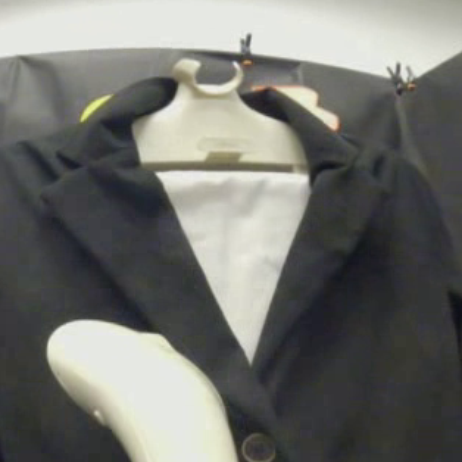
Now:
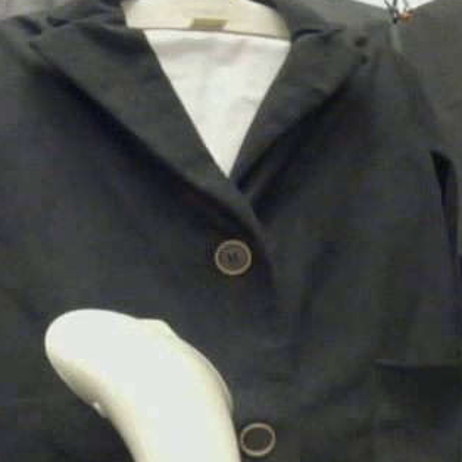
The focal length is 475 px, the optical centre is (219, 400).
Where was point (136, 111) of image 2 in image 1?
[157, 293]
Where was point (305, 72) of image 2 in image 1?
[326, 228]
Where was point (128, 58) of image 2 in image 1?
[145, 217]
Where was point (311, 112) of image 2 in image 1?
[332, 283]
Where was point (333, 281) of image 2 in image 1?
[354, 456]
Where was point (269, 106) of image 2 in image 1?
[291, 276]
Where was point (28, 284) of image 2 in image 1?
out of view
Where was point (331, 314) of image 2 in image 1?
out of view
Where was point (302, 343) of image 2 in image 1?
out of view
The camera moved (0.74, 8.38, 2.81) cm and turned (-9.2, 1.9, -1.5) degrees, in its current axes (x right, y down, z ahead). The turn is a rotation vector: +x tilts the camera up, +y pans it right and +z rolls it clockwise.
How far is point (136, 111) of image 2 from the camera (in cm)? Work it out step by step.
Same point in image 1: (157, 293)
Lens distortion: too large to triangulate
Estimated depth ~ 23.0 cm
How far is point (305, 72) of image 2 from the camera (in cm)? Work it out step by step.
Same point in image 1: (326, 228)
Lens distortion: too large to triangulate
Estimated depth ~ 25.1 cm
